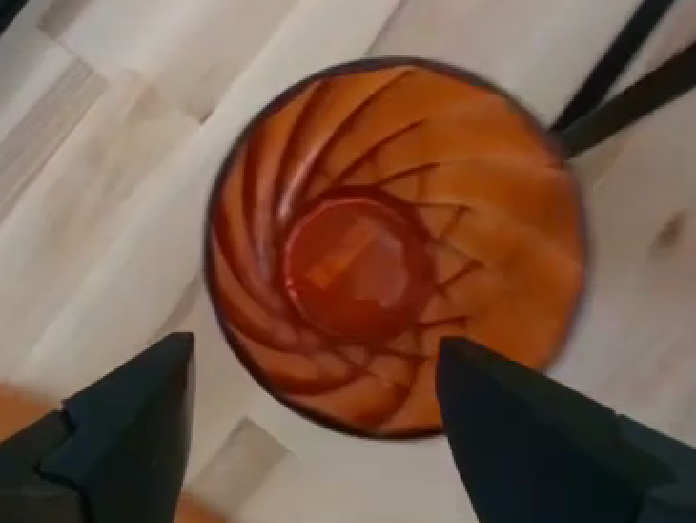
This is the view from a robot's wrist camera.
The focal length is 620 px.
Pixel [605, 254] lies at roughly 11 inches from the camera.
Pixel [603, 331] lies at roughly 11 inches from the camera.
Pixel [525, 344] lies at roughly 6 inches from the camera.
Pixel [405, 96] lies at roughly 6 inches from the camera.
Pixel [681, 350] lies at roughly 11 inches from the camera.
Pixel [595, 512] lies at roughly 3 inches from the camera.
